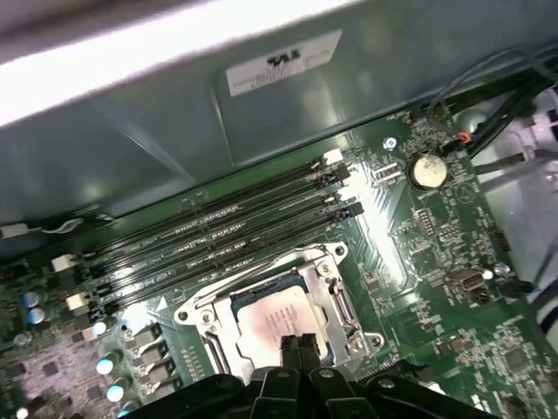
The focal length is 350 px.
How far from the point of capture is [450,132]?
8.21 inches

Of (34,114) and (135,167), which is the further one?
(135,167)

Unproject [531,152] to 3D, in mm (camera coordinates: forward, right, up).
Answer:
(225, 167, 41)

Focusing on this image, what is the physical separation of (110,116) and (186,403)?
0.08 m

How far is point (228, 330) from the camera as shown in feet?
0.61

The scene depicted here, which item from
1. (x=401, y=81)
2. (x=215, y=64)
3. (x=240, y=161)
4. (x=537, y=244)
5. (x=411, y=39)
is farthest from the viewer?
(x=537, y=244)

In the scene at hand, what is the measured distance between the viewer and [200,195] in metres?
0.19

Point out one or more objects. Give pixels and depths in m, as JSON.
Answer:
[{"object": "cpu", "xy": [271, 319], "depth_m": 0.187}, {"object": "round coin battery", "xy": [426, 172], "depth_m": 0.200}, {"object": "green motherboard", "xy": [410, 236], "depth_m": 0.204}]

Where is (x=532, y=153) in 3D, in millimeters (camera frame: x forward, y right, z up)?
(225, 168, 40)

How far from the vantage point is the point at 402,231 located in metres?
0.20

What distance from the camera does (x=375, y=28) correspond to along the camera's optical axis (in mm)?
91

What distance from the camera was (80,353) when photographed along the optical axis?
186 mm

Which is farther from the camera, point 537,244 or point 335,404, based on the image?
point 537,244

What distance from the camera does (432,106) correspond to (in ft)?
0.65

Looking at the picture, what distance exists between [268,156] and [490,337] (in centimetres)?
17.0

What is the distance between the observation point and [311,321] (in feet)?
0.62

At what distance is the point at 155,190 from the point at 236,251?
0.179ft

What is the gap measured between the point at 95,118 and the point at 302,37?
5.3 cm
